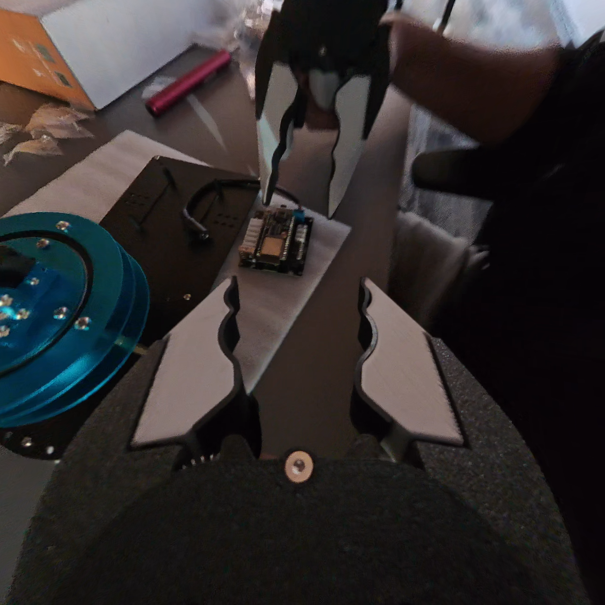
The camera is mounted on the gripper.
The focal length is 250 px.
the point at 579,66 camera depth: 25.0 centimetres
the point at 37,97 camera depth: 35.3 centimetres
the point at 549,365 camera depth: 19.4 centimetres
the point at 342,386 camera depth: 19.5 centimetres
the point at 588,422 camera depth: 17.1 centimetres
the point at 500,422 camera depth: 6.4 centimetres
